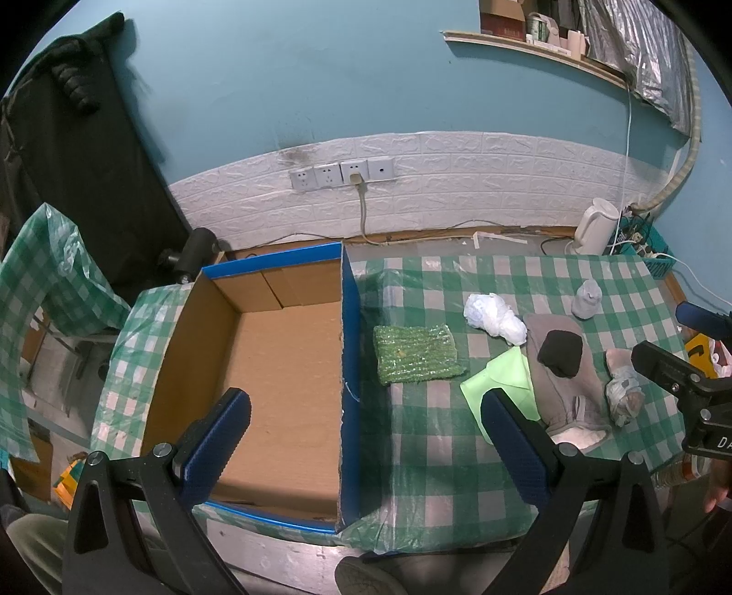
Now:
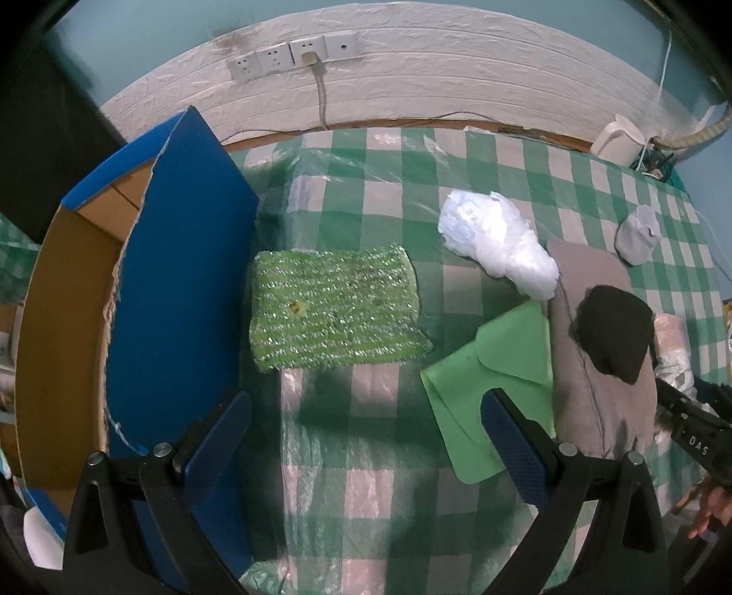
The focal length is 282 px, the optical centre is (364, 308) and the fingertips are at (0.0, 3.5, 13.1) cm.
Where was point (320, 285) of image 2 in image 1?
[410, 343]
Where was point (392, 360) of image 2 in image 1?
[447, 375]
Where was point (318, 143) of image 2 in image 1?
[394, 265]
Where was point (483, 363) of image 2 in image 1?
[492, 378]
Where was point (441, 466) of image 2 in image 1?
[476, 435]
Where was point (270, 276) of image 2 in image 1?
[384, 338]
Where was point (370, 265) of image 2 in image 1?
[432, 334]
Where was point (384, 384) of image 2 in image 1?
[443, 391]
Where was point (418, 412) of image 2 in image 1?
[461, 405]
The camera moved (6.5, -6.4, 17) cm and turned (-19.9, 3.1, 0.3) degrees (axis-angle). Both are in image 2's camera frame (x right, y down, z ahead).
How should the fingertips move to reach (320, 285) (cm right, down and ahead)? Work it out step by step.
Match in image 1: (410, 343)
Lens distortion: small
Corrected for the turn = (410, 343) rotated by (19.9, -3.1, -0.3) degrees = (395, 244)
Disparity in x = 395 − 320 = 75 px
Pixels from centre = 395 − 364 = 31 px
Depth = (focal length × move right − pixels from centre × move ahead) ÷ disparity = (282 × 6.5 − 31 × 17) ÷ 75 = (1833 − 527) ÷ 75 = 1306 ÷ 75 = 17.4 cm
Right of the camera = (x − centre x) × depth ÷ focal length = (320 − 364) × 17.4 ÷ 282 = -2.7 cm
Down from the camera = (y − centre y) × depth ÷ focal length = (285 − 308) × 17.4 ÷ 282 = -1.4 cm
From the fingertips = (right, down, depth) − fingertips = (-2.7, -1.4, 17.4) − (0.0, 3.5, 13.1) = (-2.7, -4.9, 4.3) cm
If I closed now, would that point be between the fingertips? no
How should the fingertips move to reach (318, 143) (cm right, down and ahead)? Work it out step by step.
Match in image 1: (394, 265)
Lens distortion: too large to triangulate
Depth by eye ≈ 21.6 cm
Right of the camera ≈ -4.1 cm
Down from the camera ≈ -14.6 cm
From the fingertips = (right, down, depth) − fingertips = (-4.1, -14.6, 21.6) − (0.0, 3.5, 13.1) = (-4.1, -18.1, 8.5) cm
If I closed now, would that point be between the fingertips? no
